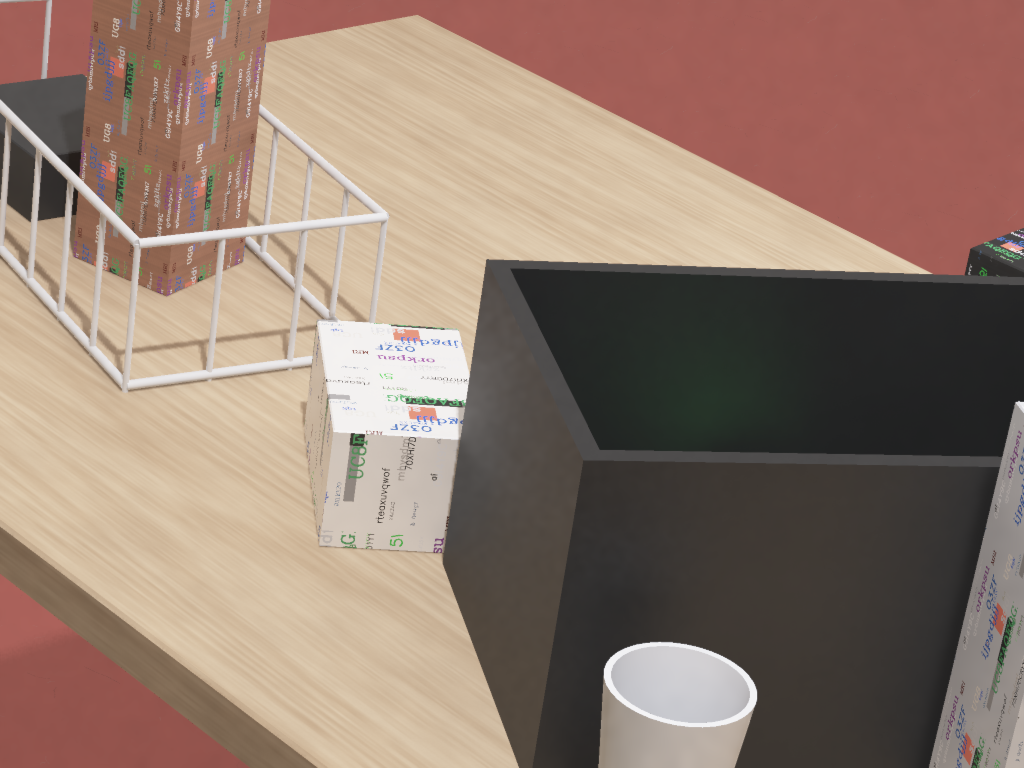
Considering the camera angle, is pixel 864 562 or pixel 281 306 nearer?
pixel 864 562

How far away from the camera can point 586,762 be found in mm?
1336

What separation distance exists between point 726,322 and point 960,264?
112.88 inches

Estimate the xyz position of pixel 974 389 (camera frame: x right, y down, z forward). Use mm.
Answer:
(235, 3, 1518)

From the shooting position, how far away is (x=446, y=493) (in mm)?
1502

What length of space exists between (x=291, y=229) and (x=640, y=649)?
447 millimetres

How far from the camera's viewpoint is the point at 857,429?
1.514m

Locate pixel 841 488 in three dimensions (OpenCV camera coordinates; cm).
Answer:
(14.3, 4.5, 129.7)

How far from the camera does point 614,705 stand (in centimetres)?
123.8

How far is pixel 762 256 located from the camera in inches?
75.41

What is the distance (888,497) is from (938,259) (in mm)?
3024

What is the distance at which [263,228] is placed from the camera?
1625 millimetres

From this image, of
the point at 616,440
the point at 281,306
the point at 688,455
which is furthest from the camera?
the point at 281,306

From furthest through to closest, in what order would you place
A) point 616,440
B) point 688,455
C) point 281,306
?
point 281,306
point 616,440
point 688,455

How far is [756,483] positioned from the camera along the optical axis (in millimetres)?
1286

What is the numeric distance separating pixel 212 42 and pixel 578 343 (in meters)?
0.355

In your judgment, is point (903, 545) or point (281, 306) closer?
point (903, 545)

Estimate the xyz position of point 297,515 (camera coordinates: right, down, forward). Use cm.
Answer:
(-11.0, 6.8, 153.3)

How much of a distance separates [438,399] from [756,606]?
0.881ft

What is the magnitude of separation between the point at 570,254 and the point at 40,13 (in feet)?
9.688

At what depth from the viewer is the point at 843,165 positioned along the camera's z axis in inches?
179.77

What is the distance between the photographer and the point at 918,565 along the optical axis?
132.5 cm
